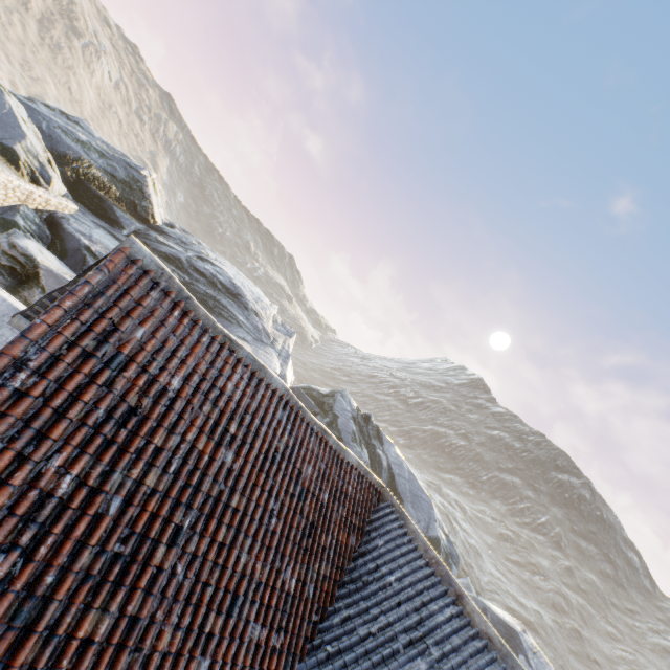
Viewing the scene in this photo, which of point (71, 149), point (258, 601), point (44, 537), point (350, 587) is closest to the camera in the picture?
point (44, 537)

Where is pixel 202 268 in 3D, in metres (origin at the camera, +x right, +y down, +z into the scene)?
(-8.39, -4.21, 21.22)

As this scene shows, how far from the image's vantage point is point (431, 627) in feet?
19.3

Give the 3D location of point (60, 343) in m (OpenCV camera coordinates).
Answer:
(-2.85, 0.09, 3.47)

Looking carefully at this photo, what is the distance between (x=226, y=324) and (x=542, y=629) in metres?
51.4

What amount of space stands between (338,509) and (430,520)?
1823 cm

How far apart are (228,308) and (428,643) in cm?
1871

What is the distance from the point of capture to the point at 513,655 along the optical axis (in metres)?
5.53

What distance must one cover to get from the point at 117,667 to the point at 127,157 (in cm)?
2642

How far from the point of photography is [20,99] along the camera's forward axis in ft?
52.0

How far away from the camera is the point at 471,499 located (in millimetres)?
71750

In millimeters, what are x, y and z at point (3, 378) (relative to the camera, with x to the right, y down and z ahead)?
(-3052, 400, 3086)

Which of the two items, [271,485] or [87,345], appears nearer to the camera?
[87,345]

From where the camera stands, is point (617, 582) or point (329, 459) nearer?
point (329, 459)

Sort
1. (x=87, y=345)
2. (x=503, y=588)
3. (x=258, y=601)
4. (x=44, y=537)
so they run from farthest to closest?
1. (x=503, y=588)
2. (x=258, y=601)
3. (x=87, y=345)
4. (x=44, y=537)

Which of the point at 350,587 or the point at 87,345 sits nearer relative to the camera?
the point at 87,345

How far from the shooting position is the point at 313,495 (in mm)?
6352

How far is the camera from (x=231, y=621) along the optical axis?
442 centimetres

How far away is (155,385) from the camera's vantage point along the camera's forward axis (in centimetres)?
422

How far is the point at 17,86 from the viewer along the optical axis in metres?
67.7

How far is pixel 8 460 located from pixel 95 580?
1.49m

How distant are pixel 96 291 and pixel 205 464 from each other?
2.60 m

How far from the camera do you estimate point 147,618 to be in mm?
3662
